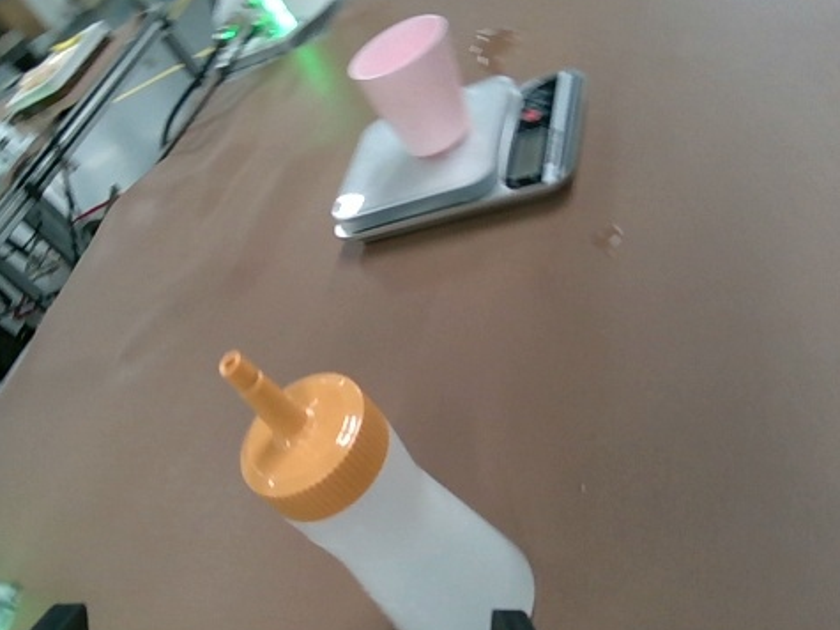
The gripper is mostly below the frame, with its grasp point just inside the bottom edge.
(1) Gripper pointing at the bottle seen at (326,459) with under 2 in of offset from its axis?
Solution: Yes
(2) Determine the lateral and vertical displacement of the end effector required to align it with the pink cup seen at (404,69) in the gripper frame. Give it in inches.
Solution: Right 2.3 in and up 9.3 in
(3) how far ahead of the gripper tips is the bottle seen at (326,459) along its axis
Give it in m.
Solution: ~0.056 m
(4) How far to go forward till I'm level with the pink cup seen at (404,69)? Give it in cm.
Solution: ~35.0 cm
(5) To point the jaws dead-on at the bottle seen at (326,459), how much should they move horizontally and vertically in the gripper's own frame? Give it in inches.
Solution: Right 0.3 in and up 1.0 in
